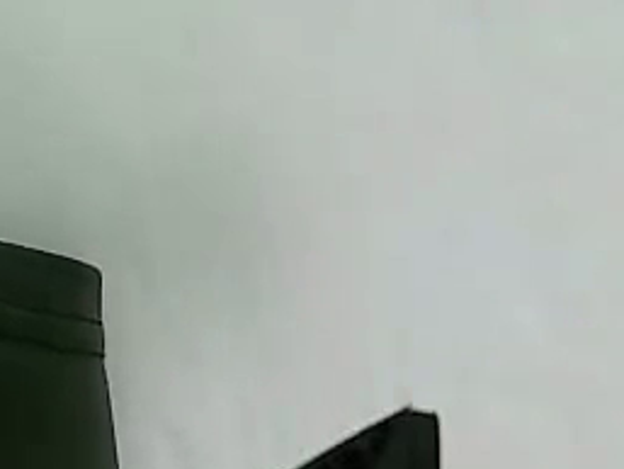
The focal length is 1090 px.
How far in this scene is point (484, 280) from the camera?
0.759ft

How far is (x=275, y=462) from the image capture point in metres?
0.25

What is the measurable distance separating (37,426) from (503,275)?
0.10 meters

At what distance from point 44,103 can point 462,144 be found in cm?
9.3

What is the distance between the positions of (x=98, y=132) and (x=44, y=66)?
0.02 metres

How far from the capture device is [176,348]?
251mm

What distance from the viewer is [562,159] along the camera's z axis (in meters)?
0.23

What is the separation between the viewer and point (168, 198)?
0.25 meters

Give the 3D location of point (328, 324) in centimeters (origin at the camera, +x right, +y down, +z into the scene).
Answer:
(0.4, 2.0, 24.1)

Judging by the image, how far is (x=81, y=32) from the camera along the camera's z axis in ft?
0.83

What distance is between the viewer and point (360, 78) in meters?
0.24

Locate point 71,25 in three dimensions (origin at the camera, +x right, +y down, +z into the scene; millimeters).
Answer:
(-51, -45, 254)

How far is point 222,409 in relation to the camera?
0.816 feet

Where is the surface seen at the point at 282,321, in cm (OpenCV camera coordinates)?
(-0.6, 1.9, 24.4)

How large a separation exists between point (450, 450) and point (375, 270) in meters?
0.04

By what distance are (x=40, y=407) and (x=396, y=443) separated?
0.404 feet

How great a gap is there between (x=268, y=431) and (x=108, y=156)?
70 mm

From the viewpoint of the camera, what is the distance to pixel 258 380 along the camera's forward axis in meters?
0.25
